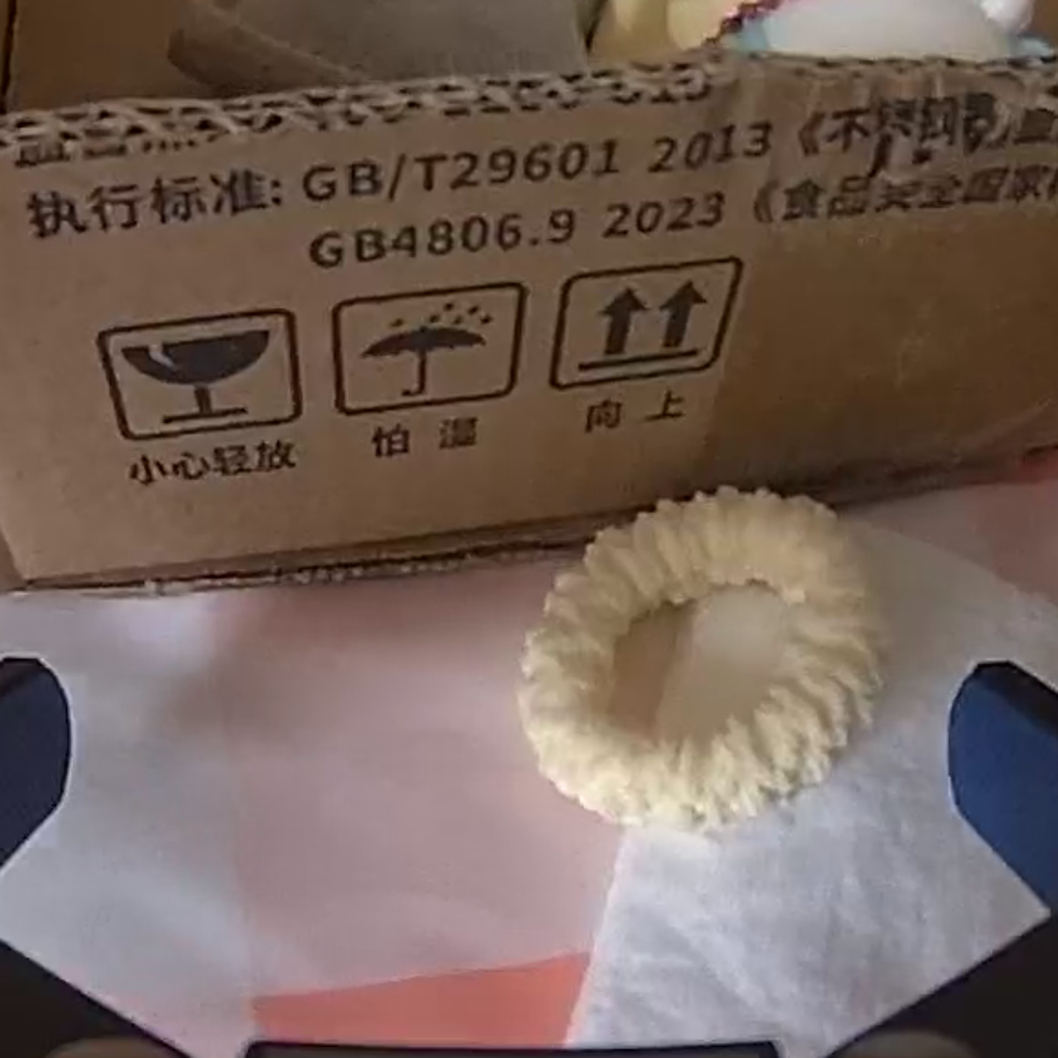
Does a rightward nudge carry the cardboard box @ column 135, row 323 away from the centre or toward the centre of the image? Toward the centre
If a hook dragged the cream scrunchie horizontally until it reached the nearer side edge of the picture, would it move right or left? Right
